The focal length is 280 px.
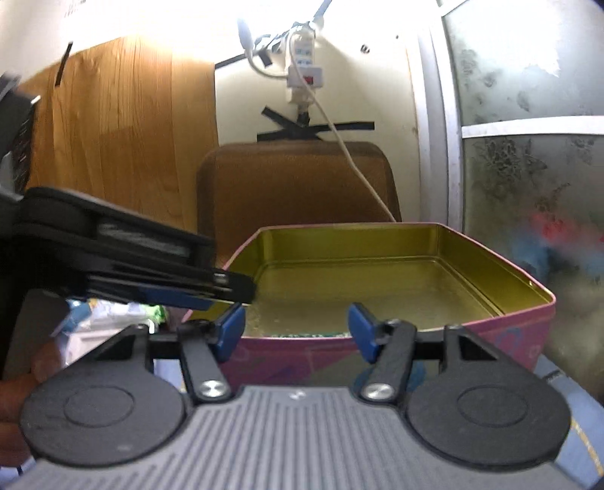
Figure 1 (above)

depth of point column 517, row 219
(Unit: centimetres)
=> Looks like 34.6cm.
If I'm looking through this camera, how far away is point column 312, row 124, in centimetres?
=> Close to 51.6cm.
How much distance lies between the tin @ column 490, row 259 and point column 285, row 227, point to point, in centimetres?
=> Straight line: 31.6cm.
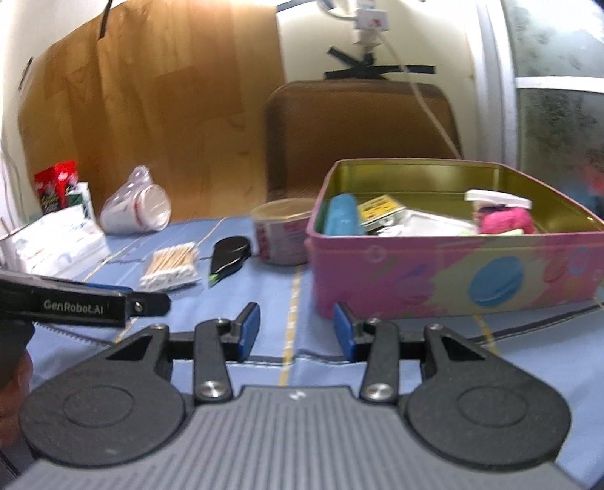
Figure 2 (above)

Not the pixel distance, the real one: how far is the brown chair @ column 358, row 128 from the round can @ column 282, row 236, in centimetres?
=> Roughly 29.6cm in a straight line.
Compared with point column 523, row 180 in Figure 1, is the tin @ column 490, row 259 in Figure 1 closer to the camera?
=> yep
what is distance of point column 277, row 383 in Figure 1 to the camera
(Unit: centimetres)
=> About 17.2cm.
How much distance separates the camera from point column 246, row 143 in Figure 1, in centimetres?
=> It's about 50.9cm away.
